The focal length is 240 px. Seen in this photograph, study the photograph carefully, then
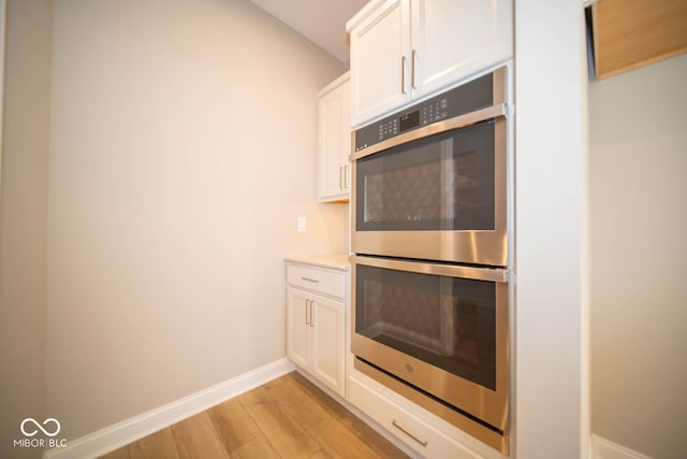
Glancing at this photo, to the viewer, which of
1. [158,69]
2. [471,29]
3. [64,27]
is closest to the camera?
[471,29]

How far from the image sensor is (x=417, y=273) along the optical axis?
3.35ft

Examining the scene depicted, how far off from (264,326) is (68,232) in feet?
3.92

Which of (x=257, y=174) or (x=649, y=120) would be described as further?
(x=257, y=174)

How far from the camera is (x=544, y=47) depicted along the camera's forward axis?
0.70 m

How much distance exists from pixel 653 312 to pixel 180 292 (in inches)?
91.4

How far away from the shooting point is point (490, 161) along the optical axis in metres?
0.82

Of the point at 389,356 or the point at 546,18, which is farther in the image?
the point at 389,356

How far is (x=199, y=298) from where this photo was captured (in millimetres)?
1499

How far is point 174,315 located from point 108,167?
0.87 metres

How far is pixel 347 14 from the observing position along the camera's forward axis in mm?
1812

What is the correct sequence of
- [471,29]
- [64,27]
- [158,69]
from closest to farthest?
[471,29]
[64,27]
[158,69]

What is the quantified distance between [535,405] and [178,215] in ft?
5.99

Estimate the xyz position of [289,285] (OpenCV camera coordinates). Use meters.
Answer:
(-0.42, 0.43, 1.86)

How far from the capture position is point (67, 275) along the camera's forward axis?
112 cm

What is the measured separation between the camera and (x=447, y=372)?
920 mm

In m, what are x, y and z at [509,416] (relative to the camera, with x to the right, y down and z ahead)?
(0.54, 0.60, 0.77)

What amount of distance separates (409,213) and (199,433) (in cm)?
161

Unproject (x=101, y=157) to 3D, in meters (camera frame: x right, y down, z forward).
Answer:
(-1.22, -0.36, 1.20)

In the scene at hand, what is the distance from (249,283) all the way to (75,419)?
976 millimetres

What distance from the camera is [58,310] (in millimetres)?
1096

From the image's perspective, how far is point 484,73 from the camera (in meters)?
0.86

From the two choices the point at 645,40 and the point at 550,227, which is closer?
the point at 550,227
